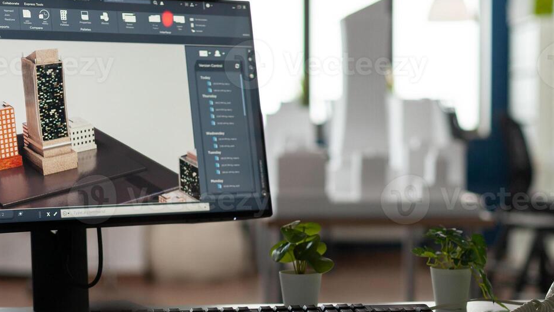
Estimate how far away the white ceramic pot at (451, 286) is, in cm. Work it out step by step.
Opposite edges: (450, 269), (450, 310)
Real size ≈ 6.5 cm
Apparent size = 310 − 269 = 41 px
Focal length ≈ 770 px
Depth = focal length × real size / apparent size = 770 × 6.5 / 41 = 122.1 cm
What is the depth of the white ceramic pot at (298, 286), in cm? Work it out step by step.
Opposite edges: (280, 286), (321, 286)
Real size ≈ 6.2 cm
Apparent size = 321 − 280 = 41 px
Depth = focal length × real size / apparent size = 770 × 6.2 / 41 = 116.4 cm
